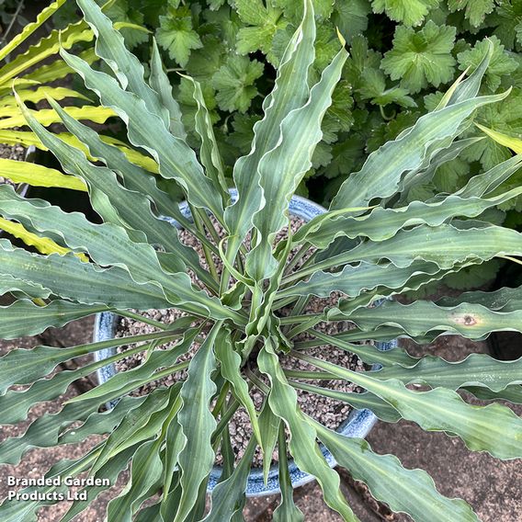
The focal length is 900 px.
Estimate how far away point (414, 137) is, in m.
0.809
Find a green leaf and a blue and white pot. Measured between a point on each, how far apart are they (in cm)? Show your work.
Green leaf: pixel (289, 167), depth ≈ 78.2 cm
Blue and white pot: pixel (256, 482), depth ≈ 92.8 cm
Offset in the image plane ≈ 31.0 cm
Depth offset = 92.8 − 78.2 = 14.6 cm
Distance = √(offset in the image plane² + depth offset²) = √(31.0² + 14.6²) = 34.3 cm
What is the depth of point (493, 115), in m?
0.961
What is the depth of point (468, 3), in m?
0.956
